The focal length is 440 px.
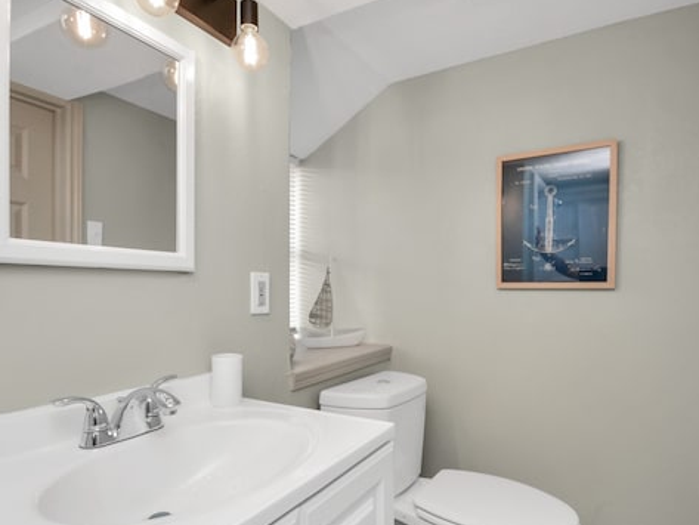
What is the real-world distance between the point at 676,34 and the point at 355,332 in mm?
1606

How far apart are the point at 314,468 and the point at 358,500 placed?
171mm

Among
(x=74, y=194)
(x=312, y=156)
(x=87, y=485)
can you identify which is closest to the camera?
(x=87, y=485)

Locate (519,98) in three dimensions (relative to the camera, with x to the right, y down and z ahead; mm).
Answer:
(676, -649, 1785)

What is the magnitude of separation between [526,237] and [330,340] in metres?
0.90

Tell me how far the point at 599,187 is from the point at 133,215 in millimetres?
1519

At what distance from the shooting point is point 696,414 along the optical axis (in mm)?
1433

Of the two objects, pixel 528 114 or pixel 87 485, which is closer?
pixel 87 485

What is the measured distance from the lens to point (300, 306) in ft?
7.26

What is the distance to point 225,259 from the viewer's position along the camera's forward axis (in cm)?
120

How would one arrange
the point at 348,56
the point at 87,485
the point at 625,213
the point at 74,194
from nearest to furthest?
1. the point at 87,485
2. the point at 74,194
3. the point at 625,213
4. the point at 348,56

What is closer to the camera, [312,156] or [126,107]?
[126,107]

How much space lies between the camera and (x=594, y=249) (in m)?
1.60

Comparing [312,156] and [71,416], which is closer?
[71,416]

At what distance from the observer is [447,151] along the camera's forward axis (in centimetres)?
193

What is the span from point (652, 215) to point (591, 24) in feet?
2.38

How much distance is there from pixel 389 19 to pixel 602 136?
2.89 ft

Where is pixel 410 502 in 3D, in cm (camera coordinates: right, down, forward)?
(21, 82, 148)

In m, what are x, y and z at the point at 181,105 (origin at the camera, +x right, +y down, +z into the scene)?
(-0.40, -0.37, 1.09)

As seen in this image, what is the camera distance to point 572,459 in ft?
5.32

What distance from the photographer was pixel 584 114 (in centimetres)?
166

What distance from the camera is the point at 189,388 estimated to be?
1073mm

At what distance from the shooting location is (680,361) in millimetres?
1464
